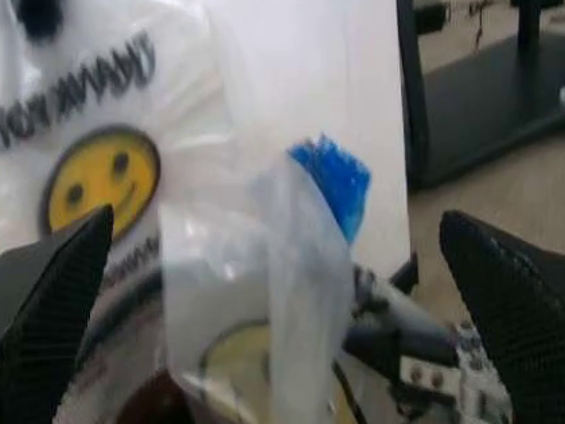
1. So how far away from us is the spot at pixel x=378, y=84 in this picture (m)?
around 0.709m
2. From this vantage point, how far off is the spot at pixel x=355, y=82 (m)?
around 0.676m
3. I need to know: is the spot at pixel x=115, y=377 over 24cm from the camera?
yep
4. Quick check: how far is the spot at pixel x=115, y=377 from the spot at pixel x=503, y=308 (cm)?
around 44.8cm
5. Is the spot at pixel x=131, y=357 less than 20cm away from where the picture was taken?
nope
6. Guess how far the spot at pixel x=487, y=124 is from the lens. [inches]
around 45.7in
